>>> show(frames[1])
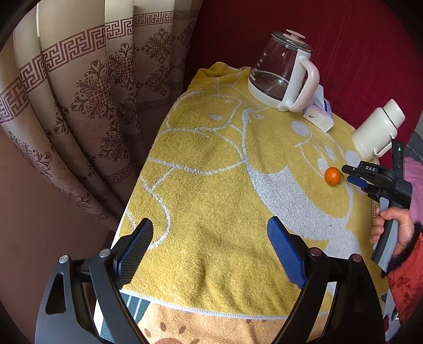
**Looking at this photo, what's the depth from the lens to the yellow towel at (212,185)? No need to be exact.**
That's 24 cm.

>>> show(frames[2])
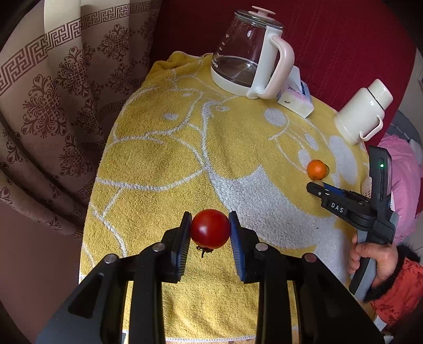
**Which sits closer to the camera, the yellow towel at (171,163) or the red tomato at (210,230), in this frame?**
The red tomato is closer to the camera.

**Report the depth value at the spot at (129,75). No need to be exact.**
Somewhere near 50 cm.

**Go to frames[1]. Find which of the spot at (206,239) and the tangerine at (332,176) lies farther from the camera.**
The tangerine at (332,176).

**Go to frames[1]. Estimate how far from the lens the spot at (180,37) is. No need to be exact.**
Its depth is about 53 cm.

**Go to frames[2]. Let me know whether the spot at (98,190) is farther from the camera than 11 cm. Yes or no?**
Yes

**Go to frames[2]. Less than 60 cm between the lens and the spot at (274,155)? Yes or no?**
Yes

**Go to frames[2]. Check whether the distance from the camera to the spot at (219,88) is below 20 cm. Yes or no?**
No

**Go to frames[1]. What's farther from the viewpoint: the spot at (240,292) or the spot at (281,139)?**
Farther: the spot at (281,139)

